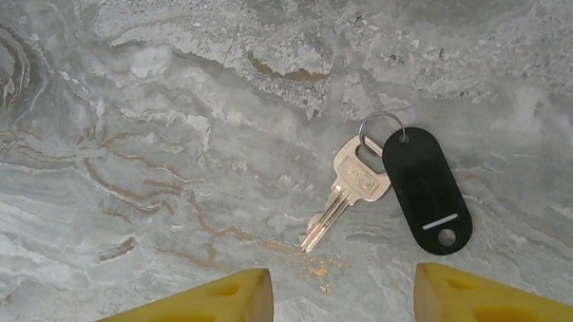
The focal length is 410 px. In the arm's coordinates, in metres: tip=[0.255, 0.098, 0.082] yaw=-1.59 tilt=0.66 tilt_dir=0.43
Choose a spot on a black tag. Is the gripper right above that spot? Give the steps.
Black tag: at (425, 186)
Going straight down, the gripper lands at: (399, 246)
Error right in the image ≈ 0.012 m
Error up in the image ≈ 0.022 m
Image right, in the arm's axes = (cos(yaw), sin(yaw)) = (cos(-1.59), sin(-1.59)) = (-0.019, -1.000)
Image up, in the arm's axes = (-sin(yaw), cos(yaw)) = (1.000, -0.019)
Move = error right × image right + error up × image up = 0.012 × (-0.019, -1.000) + 0.022 × (1.000, -0.019) = (0.022, -0.012) m
New position = tip + move = (0.255, 0.098) + (0.022, -0.012) = (0.277, 0.086) m
Length of the move = √(0.022² + (-0.012)²) = 0.025 m
Lined up (within 0.02 m)? 0.025 ≥ 0.02, so no
